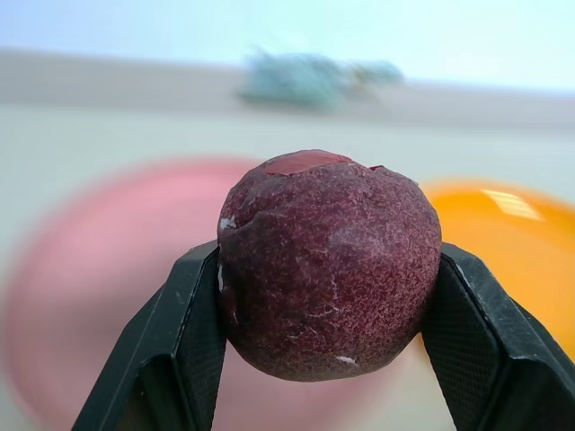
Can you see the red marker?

No.

So how far away from us is the dark red-purple ball at (328, 264) in this picture, in centimeters? A rough figure will do.

7 centimetres.

In three-dimensional space, how far apart are point (450, 391) and point (300, 277), in centimeters? A rough figure will do.

4 centimetres.

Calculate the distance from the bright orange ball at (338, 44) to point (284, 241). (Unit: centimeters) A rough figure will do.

No bright orange ball visible.

